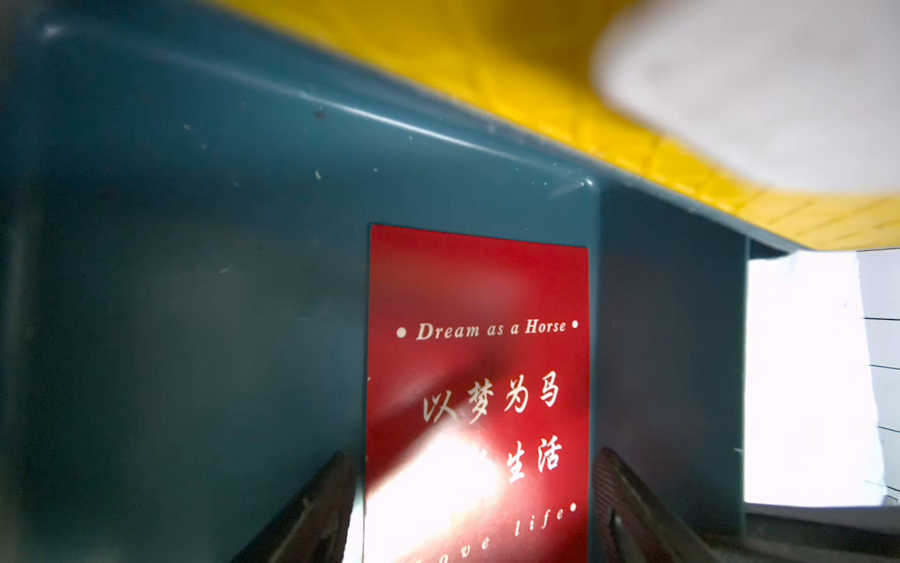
how much further forward from the fingertips to the red postcard
Around 0.9 in.
